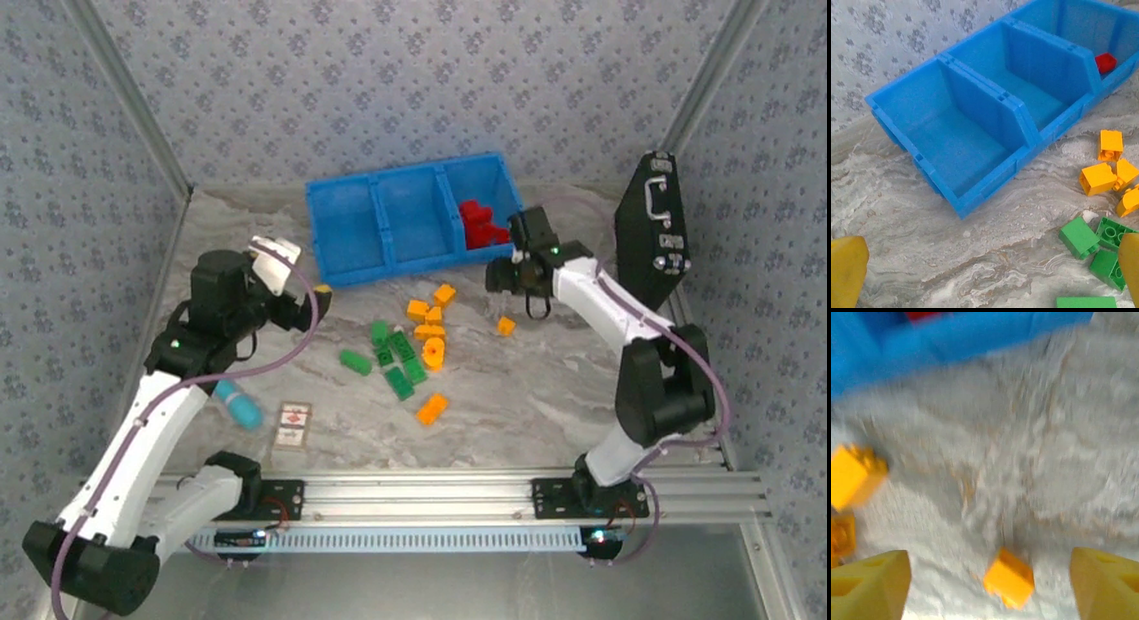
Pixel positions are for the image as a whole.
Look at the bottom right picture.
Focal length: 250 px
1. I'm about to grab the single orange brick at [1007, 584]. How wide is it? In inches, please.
roughly 1.3 inches
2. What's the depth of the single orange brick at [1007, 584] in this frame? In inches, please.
About 6.7 inches.
